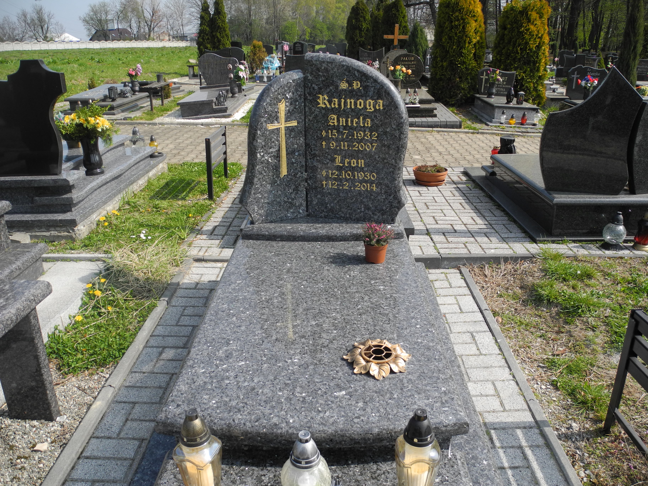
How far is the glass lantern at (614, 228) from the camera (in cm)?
350.8
